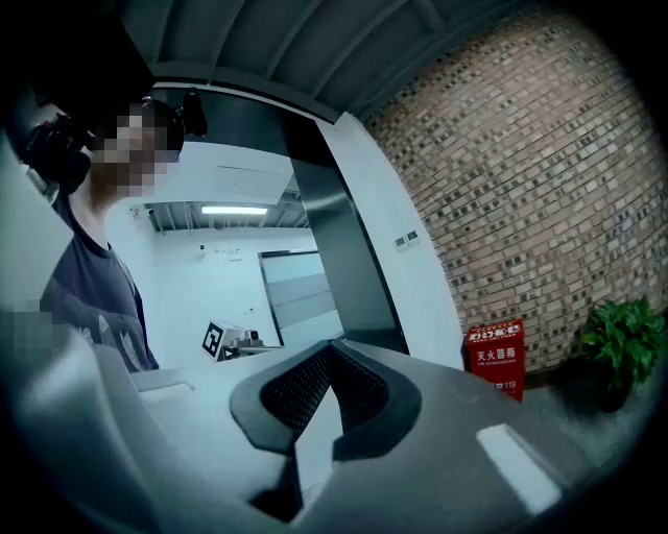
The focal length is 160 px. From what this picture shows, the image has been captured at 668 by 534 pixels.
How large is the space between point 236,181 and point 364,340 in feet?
6.74

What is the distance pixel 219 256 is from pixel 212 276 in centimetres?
47.8

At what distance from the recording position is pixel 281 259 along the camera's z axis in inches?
150.72

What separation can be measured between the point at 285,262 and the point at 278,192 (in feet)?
7.01

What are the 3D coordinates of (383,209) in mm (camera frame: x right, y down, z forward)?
(340, -365, 1017)

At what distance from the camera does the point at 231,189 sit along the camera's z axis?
1613 mm

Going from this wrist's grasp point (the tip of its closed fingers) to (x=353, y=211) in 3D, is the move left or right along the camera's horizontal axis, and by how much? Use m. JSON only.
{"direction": "right", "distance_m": 0.118}

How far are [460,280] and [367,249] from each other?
2.342ft

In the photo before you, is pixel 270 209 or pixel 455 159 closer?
pixel 455 159

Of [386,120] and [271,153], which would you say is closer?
[386,120]

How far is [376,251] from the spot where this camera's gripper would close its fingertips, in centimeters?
80.1

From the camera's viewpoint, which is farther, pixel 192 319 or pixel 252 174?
pixel 192 319

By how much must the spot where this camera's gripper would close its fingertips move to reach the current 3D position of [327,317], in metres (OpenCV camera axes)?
(-0.166, 1.399, 3.889)

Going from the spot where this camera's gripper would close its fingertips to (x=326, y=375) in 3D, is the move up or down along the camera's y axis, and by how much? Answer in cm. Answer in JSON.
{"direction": "down", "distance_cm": 2.6}

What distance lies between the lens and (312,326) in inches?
145.83

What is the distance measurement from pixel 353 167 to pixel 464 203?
81.2cm

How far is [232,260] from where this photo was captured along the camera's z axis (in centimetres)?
309.4

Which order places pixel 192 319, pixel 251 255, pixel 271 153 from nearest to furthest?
pixel 271 153, pixel 192 319, pixel 251 255

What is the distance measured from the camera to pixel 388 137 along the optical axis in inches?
43.86

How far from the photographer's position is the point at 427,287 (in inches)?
36.06

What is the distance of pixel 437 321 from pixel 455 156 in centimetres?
111.0

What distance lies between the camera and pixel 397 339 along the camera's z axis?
2.449 feet

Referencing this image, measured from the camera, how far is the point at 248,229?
3.50m

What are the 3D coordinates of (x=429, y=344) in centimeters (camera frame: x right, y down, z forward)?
(60.7, 52.4, 84.2)

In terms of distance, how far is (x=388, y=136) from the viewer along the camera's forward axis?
111.0 cm

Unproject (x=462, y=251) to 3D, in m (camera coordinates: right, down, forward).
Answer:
(0.860, -0.070, 0.876)

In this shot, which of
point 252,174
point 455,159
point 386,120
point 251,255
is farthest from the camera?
point 251,255
